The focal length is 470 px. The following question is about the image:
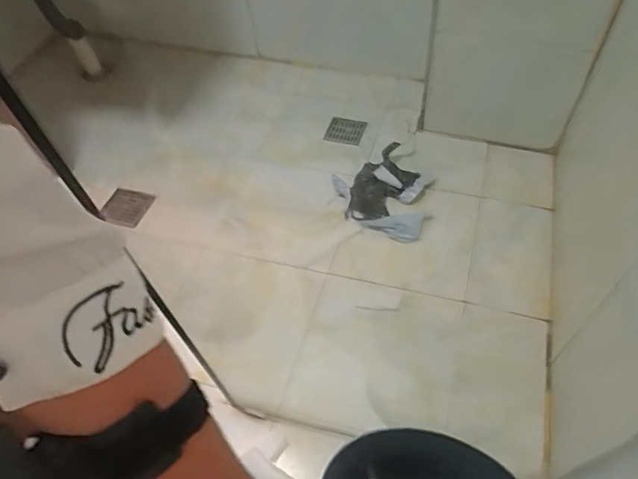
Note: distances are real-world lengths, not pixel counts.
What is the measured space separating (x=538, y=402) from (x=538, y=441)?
0.063m

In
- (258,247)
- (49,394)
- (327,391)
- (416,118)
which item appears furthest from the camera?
(416,118)

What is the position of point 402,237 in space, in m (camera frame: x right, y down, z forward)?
(0.190, -0.004, 1.053)

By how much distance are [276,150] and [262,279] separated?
437 mm

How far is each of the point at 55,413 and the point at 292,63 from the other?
141.8cm

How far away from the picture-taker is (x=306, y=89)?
4.680 feet

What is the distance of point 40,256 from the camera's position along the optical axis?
0.214m

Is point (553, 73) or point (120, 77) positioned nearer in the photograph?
point (553, 73)

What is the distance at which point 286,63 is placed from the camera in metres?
1.514

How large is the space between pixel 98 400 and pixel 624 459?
22.00 inches

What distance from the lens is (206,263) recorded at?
1066 mm

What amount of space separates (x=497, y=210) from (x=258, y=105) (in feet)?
2.616

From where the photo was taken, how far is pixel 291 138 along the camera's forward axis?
1.354 m

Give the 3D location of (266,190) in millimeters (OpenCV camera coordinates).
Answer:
(-131, -125, 1208)

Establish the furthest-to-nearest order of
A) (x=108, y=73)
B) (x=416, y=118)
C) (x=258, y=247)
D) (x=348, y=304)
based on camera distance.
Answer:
(x=108, y=73) > (x=416, y=118) > (x=258, y=247) > (x=348, y=304)

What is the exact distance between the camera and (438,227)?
1.048m

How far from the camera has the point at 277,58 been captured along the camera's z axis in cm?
152.7

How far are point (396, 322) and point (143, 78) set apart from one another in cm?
115.0

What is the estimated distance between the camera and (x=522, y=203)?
3.505 feet

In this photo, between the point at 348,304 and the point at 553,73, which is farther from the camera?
the point at 553,73

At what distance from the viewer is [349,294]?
0.992 m

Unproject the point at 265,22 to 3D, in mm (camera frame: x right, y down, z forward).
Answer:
(-162, -662, 1451)

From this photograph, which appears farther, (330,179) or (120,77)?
(120,77)
